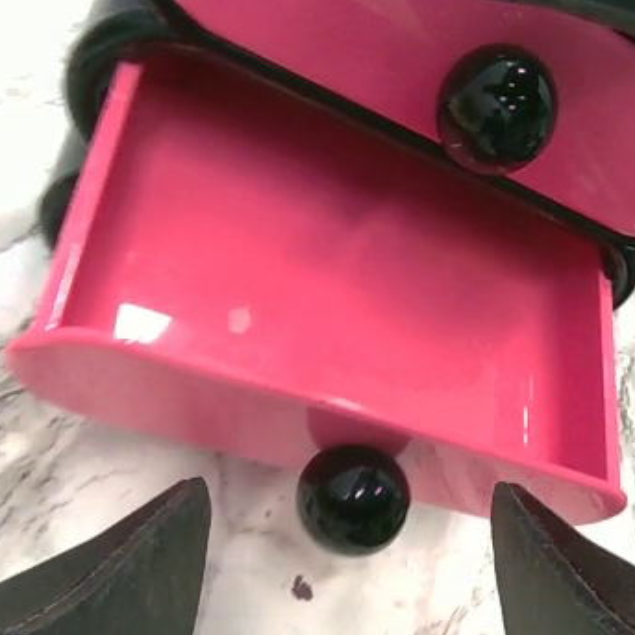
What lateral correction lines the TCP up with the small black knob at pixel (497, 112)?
1.4 inches to the right
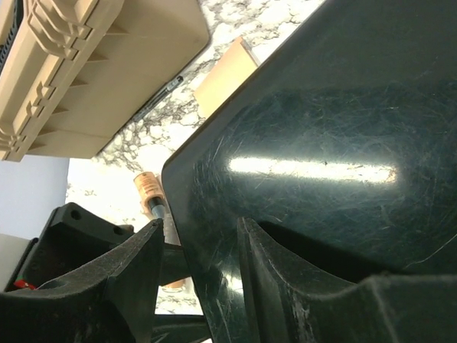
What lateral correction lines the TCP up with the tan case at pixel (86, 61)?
6.3 inches to the left
